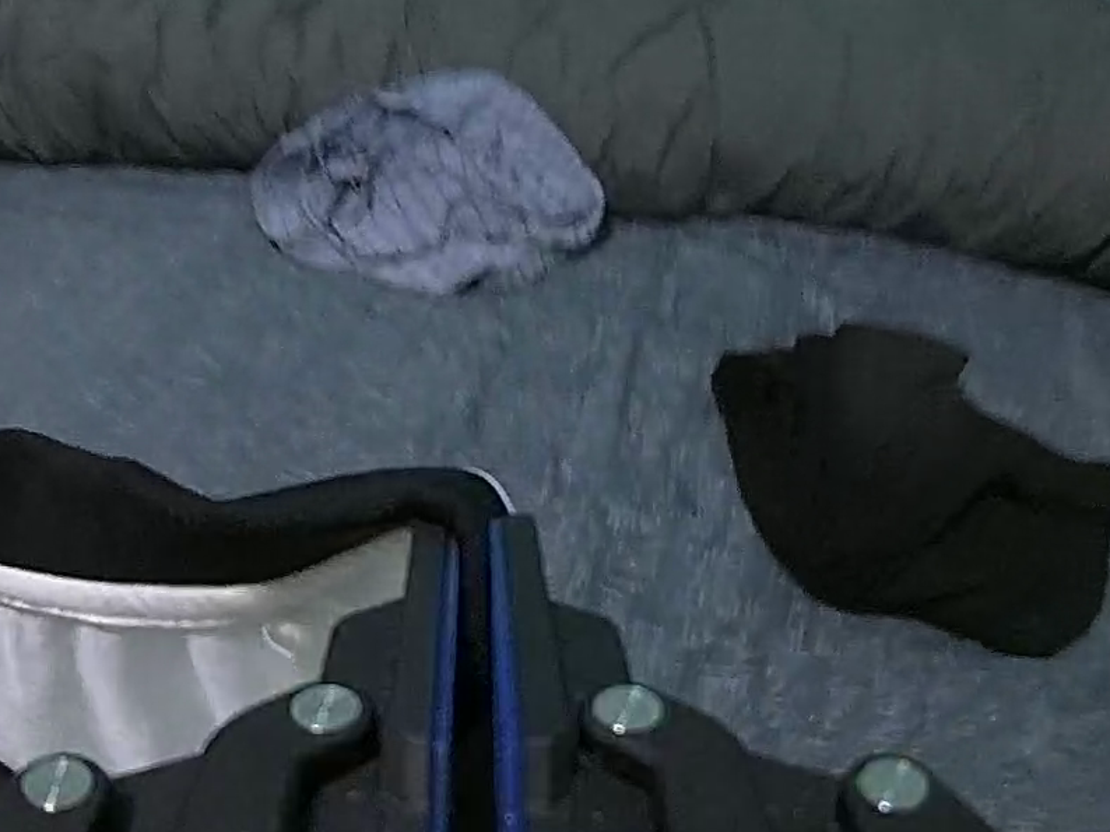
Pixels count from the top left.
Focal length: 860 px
How far do you reckon the black garment at (920, 497) is from the rolled dark grey duvet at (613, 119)?
[1] 43.1 cm
[2] 91.2 cm
[1] 43.1 cm
Identify the one closer to the camera: the rolled dark grey duvet or the black garment at (920, 497).
[1] the rolled dark grey duvet
[2] the black garment
[2] the black garment
From the camera's point of view, is the shorts or the crumpled blue striped garment at (431, 189) farther away?
[1] the crumpled blue striped garment
[2] the shorts
[1] the crumpled blue striped garment
